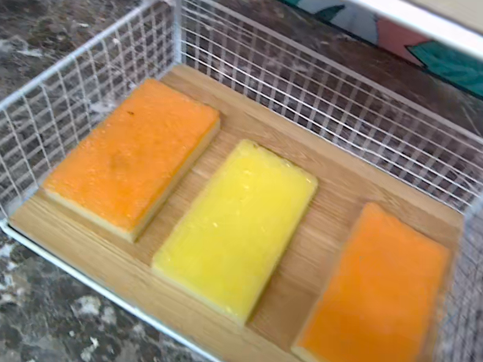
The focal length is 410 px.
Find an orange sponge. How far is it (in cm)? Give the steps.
Position in the image: (134, 158)
Edge pixels: (87, 214), (181, 93)
Apparent span = sqrt((181 - 87)^2 + (214 - 93)^2) = 153 px
Real span: about 11.7 cm
Depth = focal length * real span / apparent span = 410 * 11.7 / 153 = 31.4 cm
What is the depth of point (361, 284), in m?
0.277
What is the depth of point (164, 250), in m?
0.266
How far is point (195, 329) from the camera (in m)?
0.258
